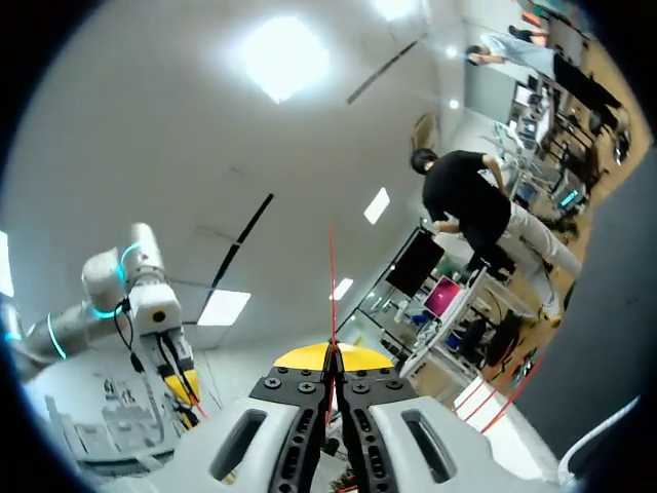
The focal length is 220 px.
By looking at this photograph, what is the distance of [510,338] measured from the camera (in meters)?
0.97

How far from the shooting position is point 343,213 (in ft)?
10.40

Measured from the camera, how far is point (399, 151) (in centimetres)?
326.7

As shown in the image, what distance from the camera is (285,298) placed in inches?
135.44

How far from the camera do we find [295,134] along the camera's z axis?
5.758ft

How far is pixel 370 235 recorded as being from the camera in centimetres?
436.0

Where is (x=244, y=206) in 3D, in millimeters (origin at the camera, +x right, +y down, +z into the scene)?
(-820, -406, 1846)

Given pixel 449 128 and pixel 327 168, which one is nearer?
pixel 327 168

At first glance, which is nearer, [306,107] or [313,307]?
[306,107]

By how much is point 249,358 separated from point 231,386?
809 mm

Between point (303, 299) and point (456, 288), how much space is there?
9.098 ft

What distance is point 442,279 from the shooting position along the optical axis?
1.89 metres

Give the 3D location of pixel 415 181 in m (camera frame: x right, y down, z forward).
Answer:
(1.831, -1.576, 4.475)

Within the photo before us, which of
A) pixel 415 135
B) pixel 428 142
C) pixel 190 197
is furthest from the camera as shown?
pixel 428 142

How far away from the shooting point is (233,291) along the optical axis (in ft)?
7.80

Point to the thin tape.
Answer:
(333, 300)

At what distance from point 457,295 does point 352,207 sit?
2038 millimetres

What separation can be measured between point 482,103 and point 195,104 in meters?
6.19
